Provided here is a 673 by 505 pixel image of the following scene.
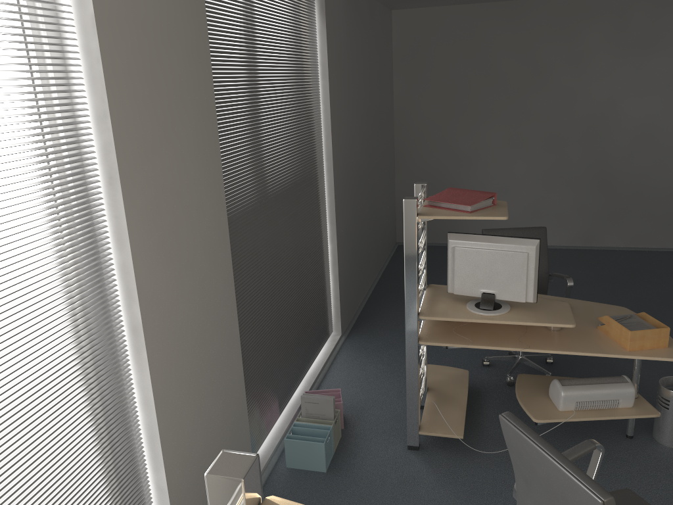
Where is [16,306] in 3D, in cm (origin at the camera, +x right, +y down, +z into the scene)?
(-92, 15, 167)

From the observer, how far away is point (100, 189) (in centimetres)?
205

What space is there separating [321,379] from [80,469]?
2.61 meters

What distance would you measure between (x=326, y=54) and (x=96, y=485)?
3.46 meters

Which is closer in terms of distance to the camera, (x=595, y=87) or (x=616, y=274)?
(x=616, y=274)

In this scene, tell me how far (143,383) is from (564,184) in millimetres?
6285

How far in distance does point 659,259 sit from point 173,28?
6411mm

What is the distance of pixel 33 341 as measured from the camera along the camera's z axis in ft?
5.74

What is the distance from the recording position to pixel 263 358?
3.54 metres

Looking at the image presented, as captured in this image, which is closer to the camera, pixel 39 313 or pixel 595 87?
pixel 39 313

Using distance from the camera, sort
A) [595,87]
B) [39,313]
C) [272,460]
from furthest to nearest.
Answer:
[595,87], [272,460], [39,313]

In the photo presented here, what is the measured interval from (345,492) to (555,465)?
5.63ft

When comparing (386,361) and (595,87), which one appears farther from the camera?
(595,87)

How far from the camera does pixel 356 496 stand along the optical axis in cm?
321

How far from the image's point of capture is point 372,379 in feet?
14.6

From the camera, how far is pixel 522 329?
344 cm

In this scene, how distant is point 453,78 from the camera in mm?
7217

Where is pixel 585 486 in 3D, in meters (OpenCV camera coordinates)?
(0.72, 0.67, 1.68)

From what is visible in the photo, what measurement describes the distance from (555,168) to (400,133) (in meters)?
1.97

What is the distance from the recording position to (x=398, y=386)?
14.2 ft

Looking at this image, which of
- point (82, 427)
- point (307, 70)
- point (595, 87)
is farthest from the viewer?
point (595, 87)

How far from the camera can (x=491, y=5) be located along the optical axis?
6877 millimetres

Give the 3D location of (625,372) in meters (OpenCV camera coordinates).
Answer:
(2.16, 0.90, 4.36)
